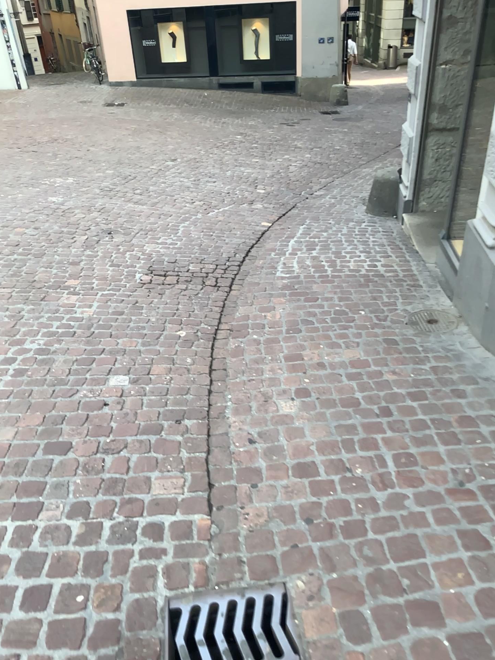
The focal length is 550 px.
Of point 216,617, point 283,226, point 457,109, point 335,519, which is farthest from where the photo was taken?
point 283,226

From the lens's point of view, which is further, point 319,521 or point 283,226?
point 283,226

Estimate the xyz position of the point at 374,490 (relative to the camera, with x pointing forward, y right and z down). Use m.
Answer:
(1.99, 0.46, 0.58)

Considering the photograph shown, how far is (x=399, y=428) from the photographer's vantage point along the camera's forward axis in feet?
7.49

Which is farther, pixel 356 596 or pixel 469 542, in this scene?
pixel 469 542

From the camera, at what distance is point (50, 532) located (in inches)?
73.8

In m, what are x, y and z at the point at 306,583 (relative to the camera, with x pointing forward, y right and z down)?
(1.70, 0.18, 0.78)

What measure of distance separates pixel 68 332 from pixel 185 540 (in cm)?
168

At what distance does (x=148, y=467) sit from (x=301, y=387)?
83cm

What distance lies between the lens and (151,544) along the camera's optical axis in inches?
72.5

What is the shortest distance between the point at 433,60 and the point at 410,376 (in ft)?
9.22

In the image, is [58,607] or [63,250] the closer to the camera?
[58,607]

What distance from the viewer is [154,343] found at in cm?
306

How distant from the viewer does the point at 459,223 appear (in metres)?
3.24

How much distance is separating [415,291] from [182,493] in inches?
85.6

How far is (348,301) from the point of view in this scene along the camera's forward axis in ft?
11.3

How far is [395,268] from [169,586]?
2.86 metres

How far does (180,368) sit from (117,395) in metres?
0.36

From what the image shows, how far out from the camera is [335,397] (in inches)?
99.3

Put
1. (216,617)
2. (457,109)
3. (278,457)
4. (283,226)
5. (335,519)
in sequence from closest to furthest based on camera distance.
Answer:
(216,617)
(335,519)
(278,457)
(457,109)
(283,226)

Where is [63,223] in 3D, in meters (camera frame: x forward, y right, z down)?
(4.98, -1.67, -0.96)

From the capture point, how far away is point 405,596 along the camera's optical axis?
1627mm

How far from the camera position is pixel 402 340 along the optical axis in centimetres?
295
